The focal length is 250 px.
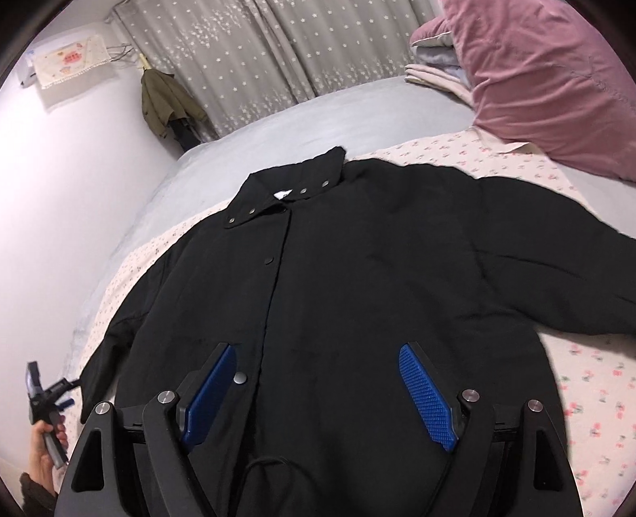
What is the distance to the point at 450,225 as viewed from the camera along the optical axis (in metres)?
0.253

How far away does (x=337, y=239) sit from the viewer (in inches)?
12.19

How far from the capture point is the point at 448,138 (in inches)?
17.05

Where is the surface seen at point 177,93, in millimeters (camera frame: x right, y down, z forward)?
(-1166, -1415, 1506)

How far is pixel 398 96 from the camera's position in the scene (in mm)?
781

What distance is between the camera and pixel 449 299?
20.2 centimetres

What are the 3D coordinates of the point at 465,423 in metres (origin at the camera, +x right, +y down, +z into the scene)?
(0.045, 0.049, 0.053)

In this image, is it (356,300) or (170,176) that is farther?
(170,176)

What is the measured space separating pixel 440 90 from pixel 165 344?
1.122 metres

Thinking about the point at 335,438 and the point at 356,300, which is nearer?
the point at 335,438

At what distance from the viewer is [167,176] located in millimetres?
1187

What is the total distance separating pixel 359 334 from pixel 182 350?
24.1cm

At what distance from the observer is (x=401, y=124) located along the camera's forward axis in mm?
568

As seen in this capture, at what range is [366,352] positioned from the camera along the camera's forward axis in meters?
0.203

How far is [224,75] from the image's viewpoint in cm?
162.5

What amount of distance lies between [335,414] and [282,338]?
0.099 meters

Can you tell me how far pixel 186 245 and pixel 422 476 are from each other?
512 mm

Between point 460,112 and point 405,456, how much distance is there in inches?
30.32

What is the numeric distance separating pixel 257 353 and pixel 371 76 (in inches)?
91.25

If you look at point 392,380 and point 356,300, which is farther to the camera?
point 356,300

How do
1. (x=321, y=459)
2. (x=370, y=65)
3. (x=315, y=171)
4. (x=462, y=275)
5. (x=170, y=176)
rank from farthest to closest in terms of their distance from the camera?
(x=370, y=65) > (x=170, y=176) > (x=315, y=171) > (x=462, y=275) > (x=321, y=459)

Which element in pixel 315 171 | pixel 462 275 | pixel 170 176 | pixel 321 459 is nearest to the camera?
pixel 321 459

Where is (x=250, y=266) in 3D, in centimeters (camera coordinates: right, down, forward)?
(-9.6, 1.0, 34.4)
